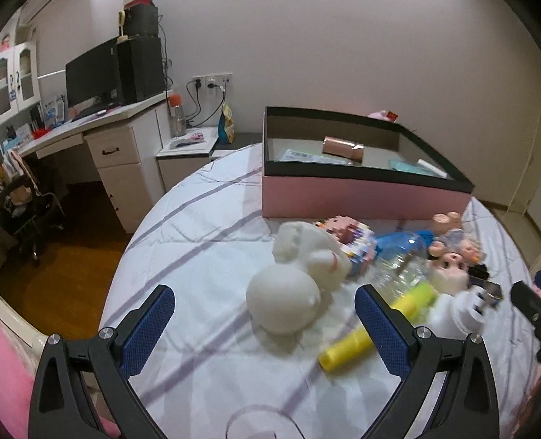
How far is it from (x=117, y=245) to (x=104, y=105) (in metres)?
0.861

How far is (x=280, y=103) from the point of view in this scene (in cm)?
116.6

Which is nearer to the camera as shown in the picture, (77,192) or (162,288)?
(162,288)

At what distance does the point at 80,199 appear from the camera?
1402mm

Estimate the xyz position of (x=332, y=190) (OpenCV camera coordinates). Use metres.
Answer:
(0.057, -0.026, 0.193)

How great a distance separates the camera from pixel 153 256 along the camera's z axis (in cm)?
16.4

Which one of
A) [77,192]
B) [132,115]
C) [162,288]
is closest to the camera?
[162,288]

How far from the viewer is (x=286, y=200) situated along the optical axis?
200 millimetres

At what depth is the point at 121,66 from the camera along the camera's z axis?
665 mm

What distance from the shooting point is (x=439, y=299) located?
0.122 metres

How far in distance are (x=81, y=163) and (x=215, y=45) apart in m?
1.546

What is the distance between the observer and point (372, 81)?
1.037m

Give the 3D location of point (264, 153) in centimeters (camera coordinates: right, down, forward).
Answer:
(-0.6, -6.2, 19.7)

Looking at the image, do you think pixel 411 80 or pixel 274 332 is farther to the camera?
pixel 411 80

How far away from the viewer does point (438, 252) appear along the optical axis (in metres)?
0.137

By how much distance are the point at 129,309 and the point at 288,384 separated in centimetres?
12.0

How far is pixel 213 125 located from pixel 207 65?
0.384m

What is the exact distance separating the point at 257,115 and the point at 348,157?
112.6cm

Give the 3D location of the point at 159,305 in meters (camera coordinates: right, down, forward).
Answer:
(-0.052, 0.040, 0.087)

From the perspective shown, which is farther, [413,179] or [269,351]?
[413,179]

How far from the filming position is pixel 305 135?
0.368 meters

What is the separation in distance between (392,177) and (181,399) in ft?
0.793

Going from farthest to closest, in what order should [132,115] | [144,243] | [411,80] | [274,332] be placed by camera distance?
[411,80]
[132,115]
[144,243]
[274,332]
